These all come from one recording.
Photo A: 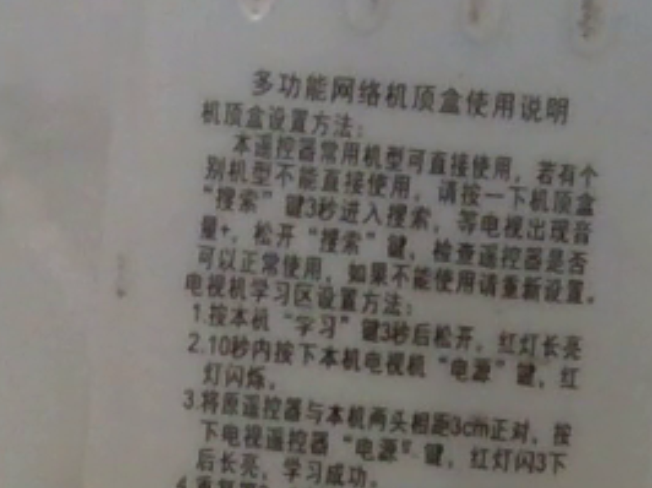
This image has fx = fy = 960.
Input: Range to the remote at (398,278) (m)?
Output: around 0.075 metres
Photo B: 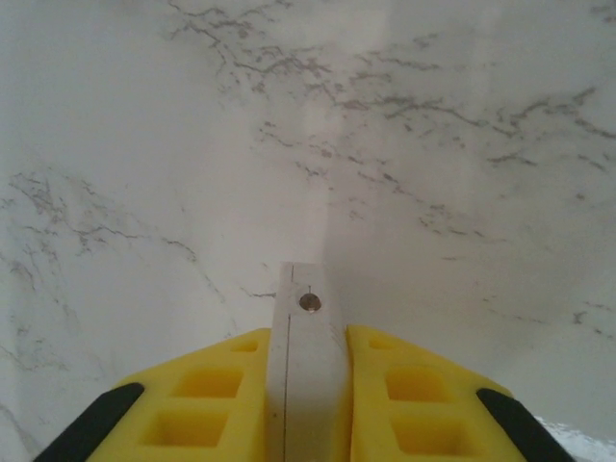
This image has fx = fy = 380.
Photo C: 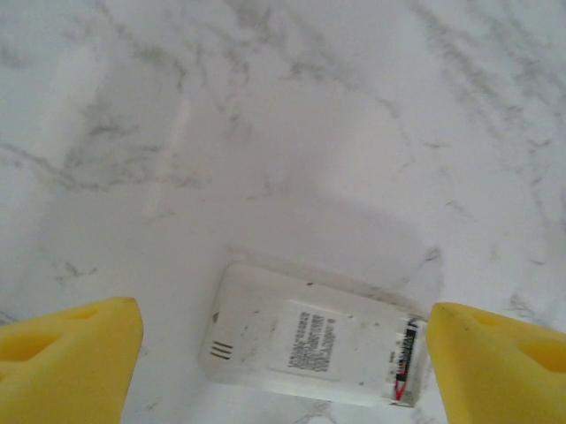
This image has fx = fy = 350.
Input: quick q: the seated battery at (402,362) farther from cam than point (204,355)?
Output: yes
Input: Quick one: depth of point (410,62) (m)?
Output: around 0.226 metres
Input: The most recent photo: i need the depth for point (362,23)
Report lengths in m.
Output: around 0.212 metres
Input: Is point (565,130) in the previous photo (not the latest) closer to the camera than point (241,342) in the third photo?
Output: yes
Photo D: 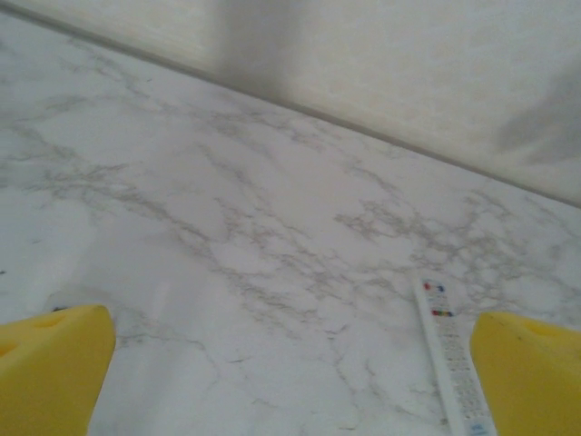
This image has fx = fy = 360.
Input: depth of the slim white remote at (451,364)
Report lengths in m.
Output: around 0.392 metres
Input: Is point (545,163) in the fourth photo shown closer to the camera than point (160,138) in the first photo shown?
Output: no
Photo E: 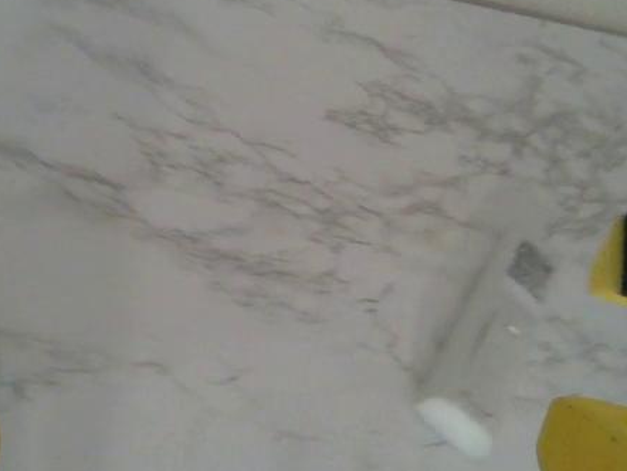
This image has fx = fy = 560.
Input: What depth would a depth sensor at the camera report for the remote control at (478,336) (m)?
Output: around 0.355 metres
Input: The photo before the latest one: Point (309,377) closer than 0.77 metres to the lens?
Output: yes
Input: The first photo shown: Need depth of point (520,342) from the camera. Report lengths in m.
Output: around 0.075 metres
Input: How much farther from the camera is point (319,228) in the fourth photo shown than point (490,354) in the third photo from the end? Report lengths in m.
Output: 0.380 metres
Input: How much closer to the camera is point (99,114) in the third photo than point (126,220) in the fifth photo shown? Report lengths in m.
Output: 0.164 metres
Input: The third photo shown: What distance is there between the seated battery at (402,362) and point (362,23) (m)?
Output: around 0.201 metres
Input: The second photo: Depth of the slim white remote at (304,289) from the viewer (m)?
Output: around 0.087 metres
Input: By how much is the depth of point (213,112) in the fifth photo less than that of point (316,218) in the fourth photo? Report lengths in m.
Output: 0.076 metres
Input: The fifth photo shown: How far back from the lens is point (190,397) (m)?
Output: around 0.282 metres
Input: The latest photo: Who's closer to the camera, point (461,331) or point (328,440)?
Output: point (328,440)
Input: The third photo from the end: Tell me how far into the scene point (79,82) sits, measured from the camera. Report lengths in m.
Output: around 0.149 metres
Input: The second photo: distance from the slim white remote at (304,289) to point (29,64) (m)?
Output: around 0.175 metres
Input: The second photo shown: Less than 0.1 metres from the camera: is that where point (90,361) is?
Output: no
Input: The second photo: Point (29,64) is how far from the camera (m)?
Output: around 0.170 metres
